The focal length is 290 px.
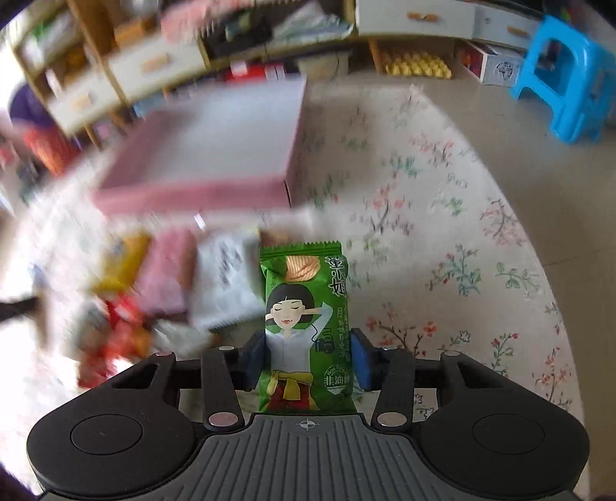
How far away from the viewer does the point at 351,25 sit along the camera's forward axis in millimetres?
722

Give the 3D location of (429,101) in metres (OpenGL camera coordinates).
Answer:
(0.170, 0.231, -0.330)

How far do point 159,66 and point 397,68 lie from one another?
914mm

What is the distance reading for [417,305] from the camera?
0.208m

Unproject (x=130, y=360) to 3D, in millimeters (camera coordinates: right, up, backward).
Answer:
(-130, -69, -173)

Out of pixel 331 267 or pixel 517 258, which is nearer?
pixel 331 267

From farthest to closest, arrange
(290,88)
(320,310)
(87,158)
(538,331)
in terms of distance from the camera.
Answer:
(87,158) > (290,88) > (538,331) > (320,310)

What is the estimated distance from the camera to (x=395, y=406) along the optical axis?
0.202 feet

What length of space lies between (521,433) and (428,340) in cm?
16.0

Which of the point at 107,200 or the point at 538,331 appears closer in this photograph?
the point at 538,331

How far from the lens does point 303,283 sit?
0.125 metres

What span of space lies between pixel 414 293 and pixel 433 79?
1126 mm

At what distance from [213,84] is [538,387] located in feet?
3.971

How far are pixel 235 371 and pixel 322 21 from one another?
42.50 inches

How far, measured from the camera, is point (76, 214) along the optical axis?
1.073 ft

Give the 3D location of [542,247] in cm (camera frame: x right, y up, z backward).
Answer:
(58.1, 4.8, -53.9)

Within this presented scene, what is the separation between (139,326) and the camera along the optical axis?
194 millimetres

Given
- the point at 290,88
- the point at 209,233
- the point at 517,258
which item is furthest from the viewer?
the point at 290,88

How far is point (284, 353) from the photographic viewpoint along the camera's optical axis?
117 mm

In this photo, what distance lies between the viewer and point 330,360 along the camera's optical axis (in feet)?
0.379

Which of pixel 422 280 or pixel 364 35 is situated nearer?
pixel 422 280

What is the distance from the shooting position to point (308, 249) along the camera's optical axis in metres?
0.131

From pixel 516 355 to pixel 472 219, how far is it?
0.128m
